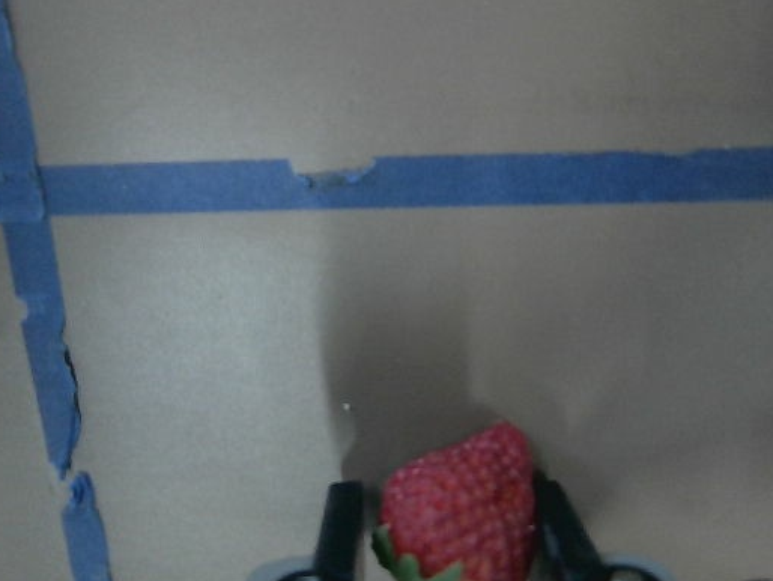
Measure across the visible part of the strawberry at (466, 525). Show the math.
Real size ≈ 3.2 cm
Edge pixels: (375, 525), (536, 525)
Size in pixels = 536 - 375 = 161 px
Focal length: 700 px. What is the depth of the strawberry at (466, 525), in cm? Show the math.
Distance = focal length · real size / size in pixels = 700 · 3.2 / 161 = 13.9 cm
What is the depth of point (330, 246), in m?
0.138
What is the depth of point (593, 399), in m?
0.145
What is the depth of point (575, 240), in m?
0.135
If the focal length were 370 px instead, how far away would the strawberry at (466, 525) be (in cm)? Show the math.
Distance = focal length · real size / size in pixels = 370 · 3.2 / 161 = 7.4 cm
